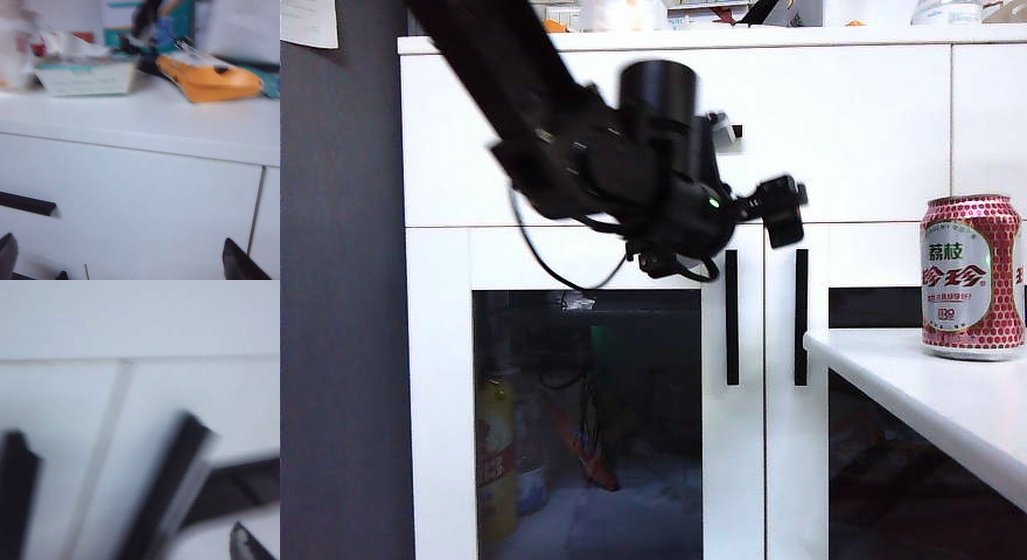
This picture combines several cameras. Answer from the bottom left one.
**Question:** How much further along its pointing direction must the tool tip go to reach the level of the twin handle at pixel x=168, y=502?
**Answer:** Looks like 0.060 m.

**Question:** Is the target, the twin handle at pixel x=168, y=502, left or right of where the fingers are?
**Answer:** Looks like right.

